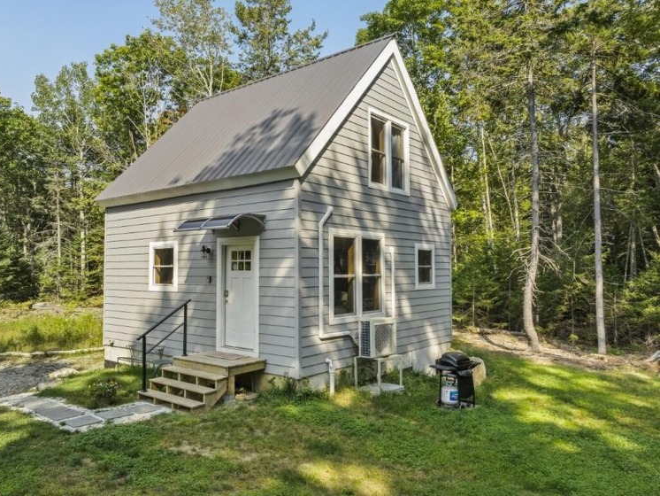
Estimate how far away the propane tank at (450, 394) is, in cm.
655.9
